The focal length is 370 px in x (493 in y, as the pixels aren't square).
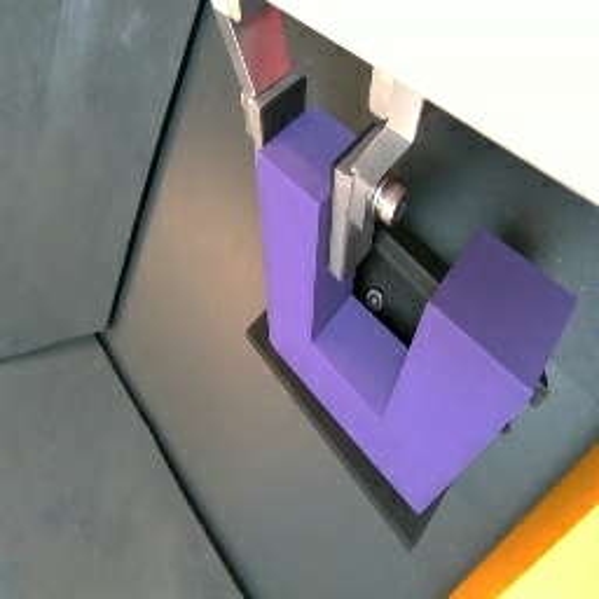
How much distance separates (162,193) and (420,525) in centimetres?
25.3

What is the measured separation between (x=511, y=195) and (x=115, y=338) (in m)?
0.33

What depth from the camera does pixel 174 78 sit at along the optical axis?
267 millimetres

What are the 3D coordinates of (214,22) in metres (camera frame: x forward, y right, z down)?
(0.254, -0.055, -0.146)

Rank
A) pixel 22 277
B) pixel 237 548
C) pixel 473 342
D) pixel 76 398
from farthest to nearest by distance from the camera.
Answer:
pixel 76 398 → pixel 22 277 → pixel 237 548 → pixel 473 342

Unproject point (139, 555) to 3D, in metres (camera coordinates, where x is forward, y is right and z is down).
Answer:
(0.285, -0.121, 0.152)

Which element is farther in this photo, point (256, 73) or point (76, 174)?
point (76, 174)

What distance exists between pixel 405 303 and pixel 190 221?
171 millimetres

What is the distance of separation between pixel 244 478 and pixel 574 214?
23.5cm

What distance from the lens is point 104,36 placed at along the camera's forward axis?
25.3 cm

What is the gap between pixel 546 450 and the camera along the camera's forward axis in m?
0.17

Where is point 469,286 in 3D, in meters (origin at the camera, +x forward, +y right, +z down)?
(0.104, 0.050, -0.003)

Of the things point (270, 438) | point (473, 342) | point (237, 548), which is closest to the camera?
point (473, 342)

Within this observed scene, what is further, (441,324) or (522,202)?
(522,202)

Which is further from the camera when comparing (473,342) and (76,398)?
(76,398)

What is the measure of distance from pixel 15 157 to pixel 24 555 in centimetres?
23.4

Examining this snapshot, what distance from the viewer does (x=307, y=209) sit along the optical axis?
12.3cm

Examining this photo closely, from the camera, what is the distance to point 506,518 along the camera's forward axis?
0.18m

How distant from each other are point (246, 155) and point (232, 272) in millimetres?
62

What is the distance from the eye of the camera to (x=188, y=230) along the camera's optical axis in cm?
28.4

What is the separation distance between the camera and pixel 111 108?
27.0cm

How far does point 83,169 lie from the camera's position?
28.5 cm

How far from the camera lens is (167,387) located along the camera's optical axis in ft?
1.03
